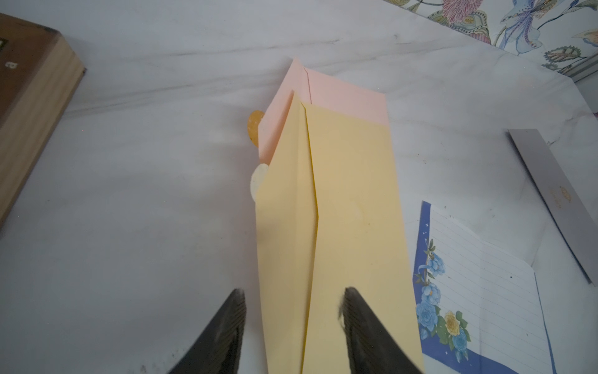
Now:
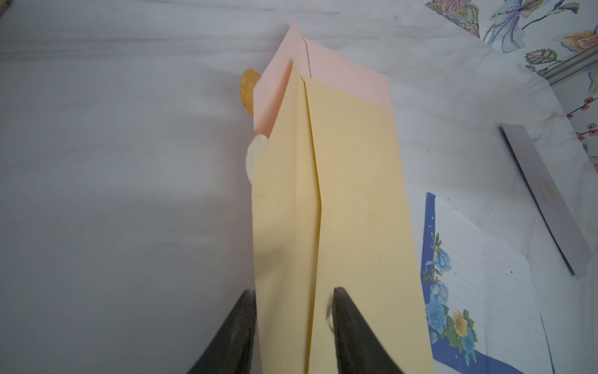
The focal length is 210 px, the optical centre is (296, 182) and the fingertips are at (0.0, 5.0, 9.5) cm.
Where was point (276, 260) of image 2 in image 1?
[275, 264]
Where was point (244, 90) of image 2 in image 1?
[250, 128]
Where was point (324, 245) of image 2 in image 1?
[321, 251]
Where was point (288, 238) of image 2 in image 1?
[288, 246]
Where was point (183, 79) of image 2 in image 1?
[204, 116]
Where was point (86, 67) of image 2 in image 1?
[134, 114]
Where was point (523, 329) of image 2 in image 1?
[521, 332]
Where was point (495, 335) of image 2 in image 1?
[489, 336]
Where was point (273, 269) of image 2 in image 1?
[273, 273]
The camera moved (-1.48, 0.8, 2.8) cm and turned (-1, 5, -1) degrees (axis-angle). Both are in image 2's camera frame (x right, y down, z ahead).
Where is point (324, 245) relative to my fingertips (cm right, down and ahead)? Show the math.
Match in image 1: (321, 251)
Lens distortion: small
With the camera's turn undone = (321, 251) rotated by (1, -5, 1) degrees = (301, 247)
Disparity in x = 301 − 324 = -23 px
Pixels from centre = 301 − 296 = 5 px
Depth = (focal length × move right − pixels from centre × move ahead) / disparity = (210 × (-1.48) − 5 × 2.8) / (-23) = (-310.8 − 14) / (-23) = -324.8 / (-23) = 14.1 cm
Right of the camera ≈ 1.9 cm
Down from the camera ≈ 4.0 cm
From the fingertips = (right, down, depth) − fingertips = (1.9, 4.0, 14.1) − (0.0, 5.0, 9.5) = (1.9, -1.0, 4.6) cm
Between the fingers? no
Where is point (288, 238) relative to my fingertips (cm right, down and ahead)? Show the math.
Match in image 1: (288, 246)
Lens distortion: small
With the camera's turn undone = (288, 246) rotated by (1, -5, 1) degrees = (269, 242)
Disparity in x = 269 − 288 = -19 px
Pixels from centre = 269 − 296 = -27 px
Depth = (focal length × move right − pixels from centre × move ahead) / disparity = (210 × (-1.48) − (-27) × 2.8) / (-19) = (-310.8 − (-75.6)) / (-19) = -235.2 / (-19) = 12.4 cm
Right of the camera ≈ -0.4 cm
Down from the camera ≈ 3.1 cm
From the fingertips = (right, down, depth) − fingertips = (-0.4, 3.1, 12.4) − (0.0, 5.0, 9.5) = (-0.4, -1.9, 2.9) cm
Between the fingers? no
